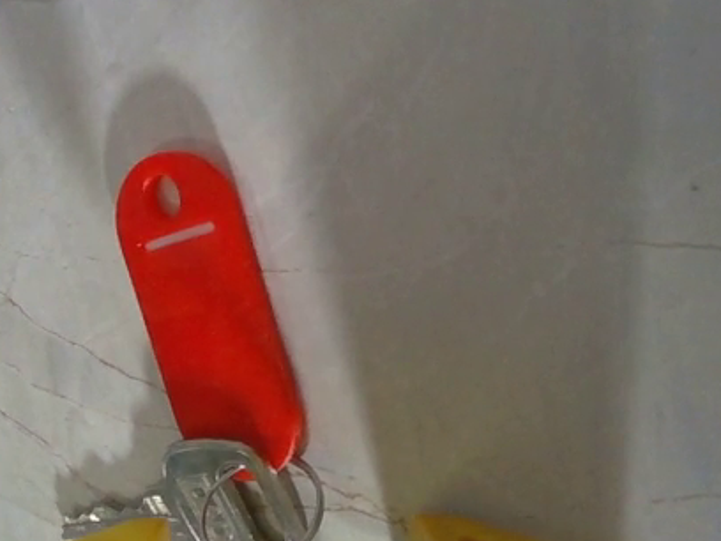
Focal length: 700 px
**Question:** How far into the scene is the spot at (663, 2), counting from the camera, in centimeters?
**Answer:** 7 cm.

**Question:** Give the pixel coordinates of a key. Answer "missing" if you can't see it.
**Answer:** (228, 379)

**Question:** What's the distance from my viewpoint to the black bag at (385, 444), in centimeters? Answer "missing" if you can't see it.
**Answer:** missing

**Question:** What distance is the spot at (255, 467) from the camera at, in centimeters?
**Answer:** 10 cm.

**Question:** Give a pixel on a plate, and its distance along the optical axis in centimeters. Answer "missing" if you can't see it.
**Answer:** missing

